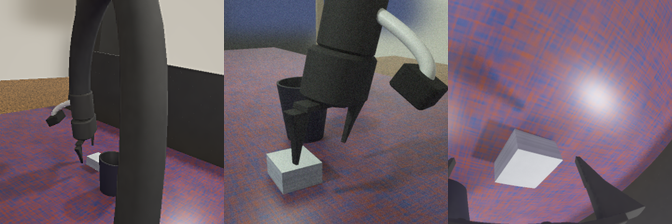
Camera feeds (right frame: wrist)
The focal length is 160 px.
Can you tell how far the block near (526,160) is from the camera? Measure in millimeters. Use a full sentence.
Looking through the camera, the block near (526,160) is about 132 mm away.
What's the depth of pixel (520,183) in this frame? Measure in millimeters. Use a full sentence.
Looking through the camera, pixel (520,183) is about 151 mm away.
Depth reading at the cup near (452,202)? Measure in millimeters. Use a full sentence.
The distance from the camera to the cup near (452,202) is 129 mm.
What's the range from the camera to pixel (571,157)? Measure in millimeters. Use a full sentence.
In camera coordinates, pixel (571,157) has a depth of 196 mm.
